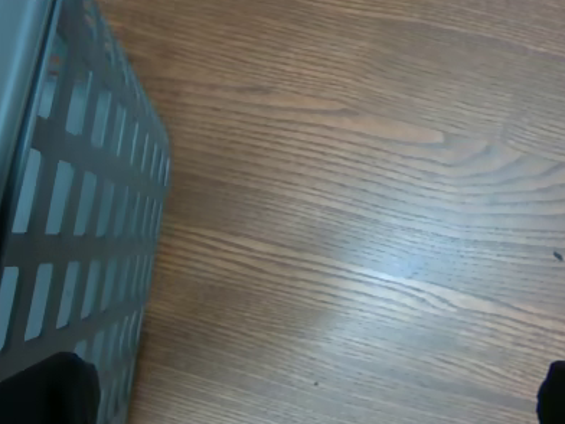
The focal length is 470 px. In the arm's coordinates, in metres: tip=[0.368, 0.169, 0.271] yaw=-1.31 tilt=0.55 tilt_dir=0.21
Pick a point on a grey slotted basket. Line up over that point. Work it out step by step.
Grey slotted basket: at (41, 201)
Spot straight below the gripper: (302, 293)
Gap right in the picture ≈ -0.081 m
Gap up in the picture ≈ 0.042 m
Picture right, in the arm's axes = (cos(yaw), sin(yaw)) = (cos(-1.31), sin(-1.31)) = (0.258, -0.966)
Picture up, in the arm's axes = (-sin(yaw), cos(yaw)) = (0.966, 0.258)
Move = gap right * picture right + gap up * picture up = -0.081 * (0.258, -0.966) + 0.042 * (0.966, 0.258) = (0.020, 0.089) m
New position = tip + move = (0.368, 0.169) + (0.020, 0.089) = (0.388, 0.258) m
Distance to move = sqrt(0.020^2 + 0.089^2) = 0.091 m
Lined up to begin with (within 0.02 m)? 0.091 >= 0.02, so no
